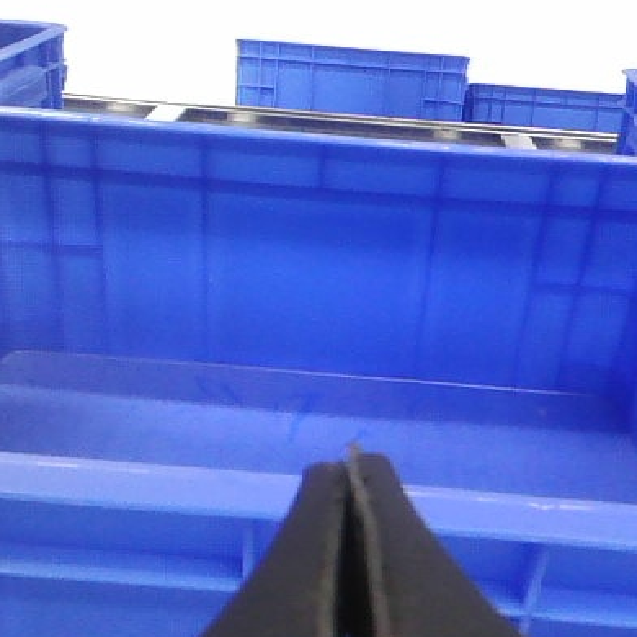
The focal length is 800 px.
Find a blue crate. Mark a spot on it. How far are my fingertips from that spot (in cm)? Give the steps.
Where the fingertips would meet: pixel (348, 518), depth ≈ 11.7 cm
Blue crate: pixel (278, 74), depth ≈ 138.7 cm
Forward = object depth - fingertip depth = 138.7 - 11.7 = 127.0 cm
Right of the fingertips ≈ -11.4 cm
Down from the fingertips ≈ -42.4 cm
Straight-line distance = sqrt(forward^2 + right^2 + down^2) = sqrt(127.0^2 + (-11.4)^2 + (-42.4)^2) = 134.4 cm
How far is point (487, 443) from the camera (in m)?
0.47
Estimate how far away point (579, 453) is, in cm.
46.5
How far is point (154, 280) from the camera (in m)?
0.49
